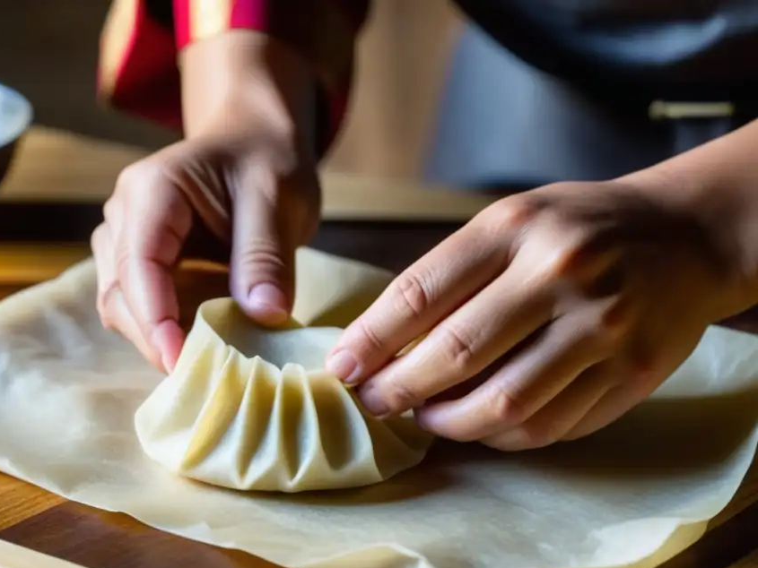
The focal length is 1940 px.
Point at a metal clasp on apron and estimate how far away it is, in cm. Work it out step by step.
Pixel: (690, 110)
Endpoints: (649, 110), (735, 110)
Span in pixels = 735 - 649 = 86 px
Actual span ≈ 4.4 cm
Distance = focal length · actual span / span in pixels = 1940 · 4.4 / 86 = 99.3 cm
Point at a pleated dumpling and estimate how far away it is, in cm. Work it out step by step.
Pixel: (267, 411)
Endpoints: (162, 383), (422, 455)
Span in pixels = √((422 - 162)² + (455 - 383)²) = 270 px
Actual span ≈ 10.8 cm
Distance = focal length · actual span / span in pixels = 1940 · 10.8 / 270 = 77.6 cm
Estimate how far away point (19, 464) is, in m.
0.768
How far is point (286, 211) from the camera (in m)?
0.878
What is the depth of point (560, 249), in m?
0.736
